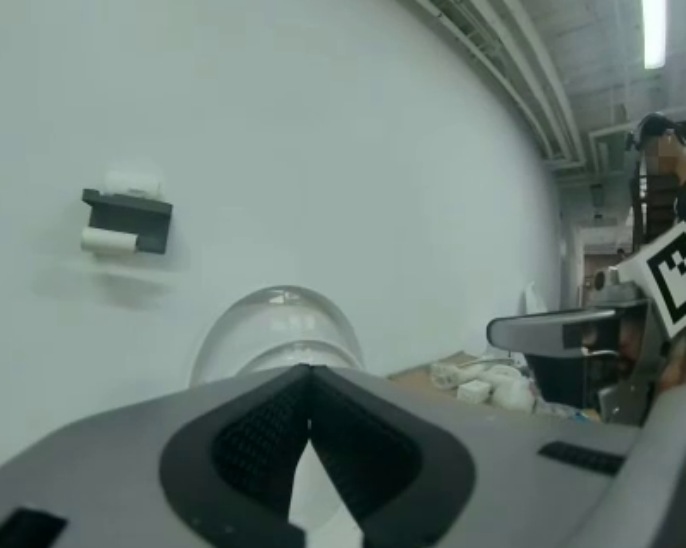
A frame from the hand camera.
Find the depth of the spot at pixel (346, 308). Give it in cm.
Somewhere near 79.6 cm.
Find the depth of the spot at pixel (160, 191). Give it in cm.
Somewhere near 46.0 cm.
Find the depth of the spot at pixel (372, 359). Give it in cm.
Somewhere near 88.0 cm.
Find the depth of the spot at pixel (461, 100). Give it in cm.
Somewhere near 131.6 cm.
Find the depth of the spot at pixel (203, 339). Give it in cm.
Somewhere near 33.5 cm.
